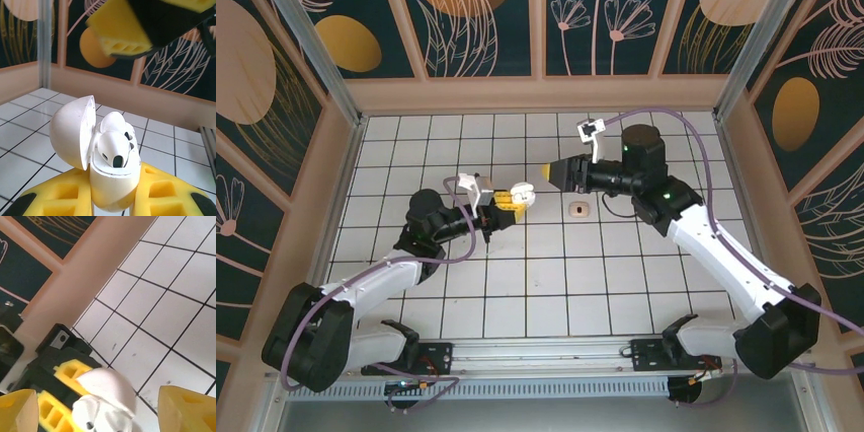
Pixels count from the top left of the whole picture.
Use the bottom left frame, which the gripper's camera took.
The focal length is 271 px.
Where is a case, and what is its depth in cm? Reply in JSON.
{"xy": [108, 415], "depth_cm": 15.4}
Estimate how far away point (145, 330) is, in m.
0.546
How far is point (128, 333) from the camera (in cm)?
57.6
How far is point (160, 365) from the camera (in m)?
0.477
